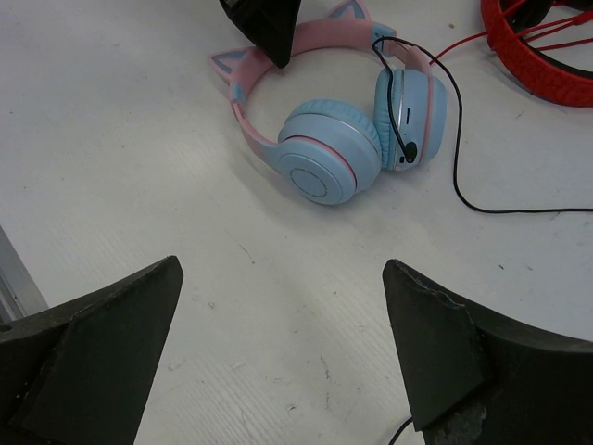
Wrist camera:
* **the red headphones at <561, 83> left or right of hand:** right
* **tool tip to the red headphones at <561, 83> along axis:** 22.0 centimetres
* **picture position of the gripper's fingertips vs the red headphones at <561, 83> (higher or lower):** lower
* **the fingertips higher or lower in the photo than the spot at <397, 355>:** higher
